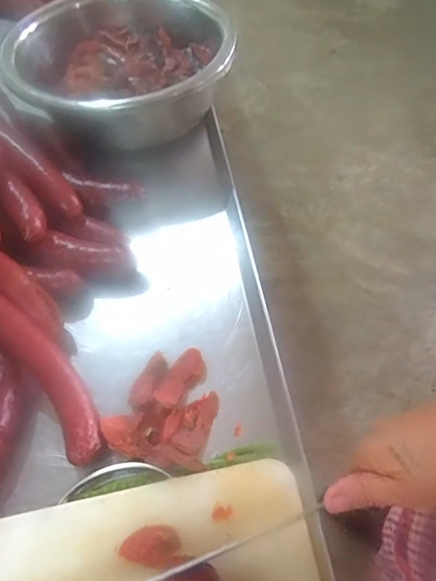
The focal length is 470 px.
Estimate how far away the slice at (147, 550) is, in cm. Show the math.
Edges: (119, 548), (181, 547)
True size ≈ 4.7 cm
Apparent size = √((181 − 119)² + (548 − 547)²) = 62 px
Depth = focal length × true size / apparent size = 470 × 4.7 / 62 = 35.6 cm
